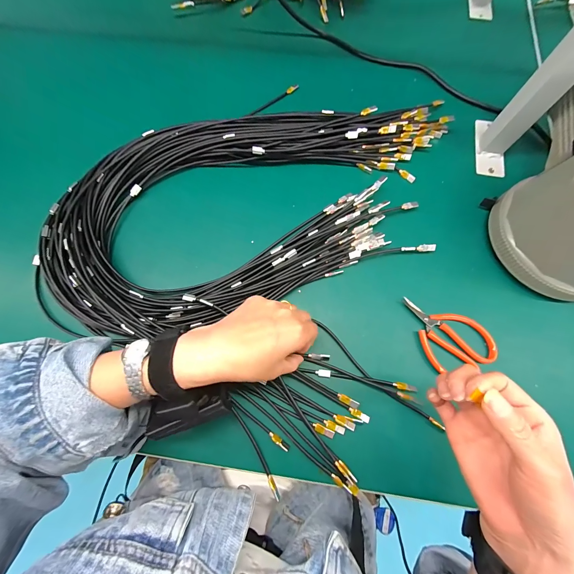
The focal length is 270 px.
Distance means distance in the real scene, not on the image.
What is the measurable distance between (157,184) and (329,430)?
391 millimetres

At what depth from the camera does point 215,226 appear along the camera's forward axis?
1.469 feet

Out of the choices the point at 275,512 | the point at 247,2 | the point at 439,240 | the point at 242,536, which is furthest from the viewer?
the point at 247,2

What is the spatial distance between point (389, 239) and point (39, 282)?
1.461 feet

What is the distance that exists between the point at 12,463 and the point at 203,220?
0.342 m

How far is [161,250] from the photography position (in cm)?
39.3

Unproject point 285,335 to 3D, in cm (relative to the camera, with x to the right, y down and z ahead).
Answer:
(-0.1, 4.4, 23.9)

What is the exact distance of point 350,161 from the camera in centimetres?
39.0

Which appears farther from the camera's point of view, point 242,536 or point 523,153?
point 523,153

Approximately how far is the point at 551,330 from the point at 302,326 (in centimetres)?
31.8

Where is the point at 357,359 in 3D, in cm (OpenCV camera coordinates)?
(8.4, 8.6, 31.5)

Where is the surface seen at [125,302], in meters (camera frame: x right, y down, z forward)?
(-0.184, 0.018, 0.304)

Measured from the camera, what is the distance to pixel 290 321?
0.246 m

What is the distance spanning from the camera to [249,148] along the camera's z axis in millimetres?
370

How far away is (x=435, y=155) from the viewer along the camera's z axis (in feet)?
1.292

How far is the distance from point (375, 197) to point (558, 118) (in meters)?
0.237

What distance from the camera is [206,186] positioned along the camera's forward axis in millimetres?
418

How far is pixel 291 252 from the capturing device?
1.082 feet

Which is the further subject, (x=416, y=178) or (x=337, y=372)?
(x=416, y=178)

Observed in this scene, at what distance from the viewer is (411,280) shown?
1.114ft

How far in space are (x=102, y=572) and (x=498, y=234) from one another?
469 millimetres

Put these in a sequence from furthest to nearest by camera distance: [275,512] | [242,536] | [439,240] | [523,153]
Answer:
[523,153]
[439,240]
[275,512]
[242,536]

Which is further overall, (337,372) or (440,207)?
(440,207)
